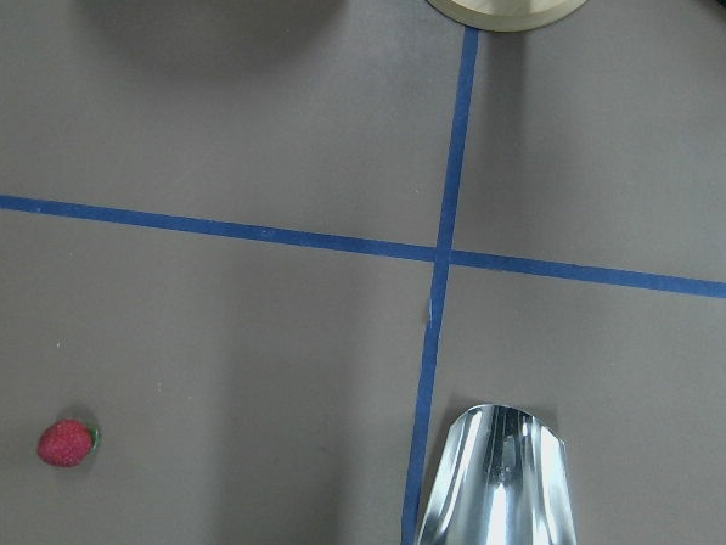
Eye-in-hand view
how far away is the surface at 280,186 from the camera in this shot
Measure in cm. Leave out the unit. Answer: 38.8
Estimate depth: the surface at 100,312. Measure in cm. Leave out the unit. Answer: 39.2
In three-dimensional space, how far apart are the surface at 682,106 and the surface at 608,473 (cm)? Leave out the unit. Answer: 24.6
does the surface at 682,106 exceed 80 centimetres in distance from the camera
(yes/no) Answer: No.
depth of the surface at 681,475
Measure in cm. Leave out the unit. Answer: 36.0
